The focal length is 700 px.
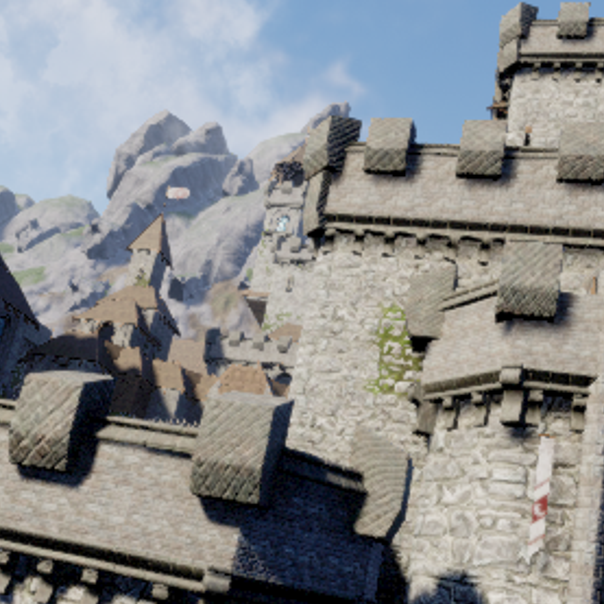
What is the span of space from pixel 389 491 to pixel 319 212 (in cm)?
1195

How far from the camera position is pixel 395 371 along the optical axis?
70.2 ft

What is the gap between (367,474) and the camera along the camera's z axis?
1415 cm

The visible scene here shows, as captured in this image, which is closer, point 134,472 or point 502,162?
point 134,472

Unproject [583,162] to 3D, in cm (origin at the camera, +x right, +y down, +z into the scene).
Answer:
(849, -401, 2221)

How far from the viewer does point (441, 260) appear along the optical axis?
22689 mm

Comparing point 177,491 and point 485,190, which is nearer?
point 177,491

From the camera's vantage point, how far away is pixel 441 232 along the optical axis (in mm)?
22802

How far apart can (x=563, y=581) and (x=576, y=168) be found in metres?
12.7

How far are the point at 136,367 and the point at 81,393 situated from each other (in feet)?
170

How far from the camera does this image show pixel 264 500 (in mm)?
12460

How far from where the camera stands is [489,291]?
18178 mm

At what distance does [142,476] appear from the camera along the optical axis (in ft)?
43.3

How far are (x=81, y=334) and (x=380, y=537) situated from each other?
5573 centimetres

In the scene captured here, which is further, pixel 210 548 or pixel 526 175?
pixel 526 175

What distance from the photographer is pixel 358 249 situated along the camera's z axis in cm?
2330

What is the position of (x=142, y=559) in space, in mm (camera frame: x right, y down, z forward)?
(-2992, 4863, 12467)

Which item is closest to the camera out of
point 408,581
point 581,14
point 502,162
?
point 408,581

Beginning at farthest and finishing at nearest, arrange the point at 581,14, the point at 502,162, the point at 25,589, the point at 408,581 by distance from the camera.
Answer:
the point at 581,14 → the point at 502,162 → the point at 408,581 → the point at 25,589

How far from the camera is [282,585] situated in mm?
12633

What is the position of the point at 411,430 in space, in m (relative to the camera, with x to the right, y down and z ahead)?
(3.26, 3.92, 20.52)

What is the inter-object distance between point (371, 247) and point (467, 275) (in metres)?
3.24

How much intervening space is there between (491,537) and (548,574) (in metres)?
1.46
